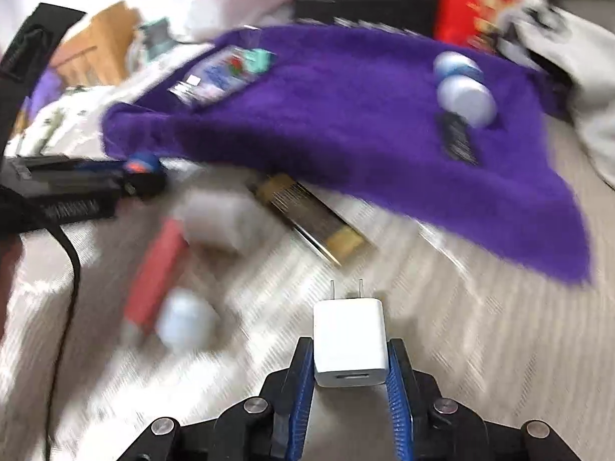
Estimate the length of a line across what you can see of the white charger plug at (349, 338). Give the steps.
True span ≈ 3.4 cm
Edges: (348, 298), (351, 386)
Span in pixels = √((351 - 348)² + (386 - 298)²) = 88 px
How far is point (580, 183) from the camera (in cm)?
19.2
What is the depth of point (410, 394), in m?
0.084
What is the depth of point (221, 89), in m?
0.223
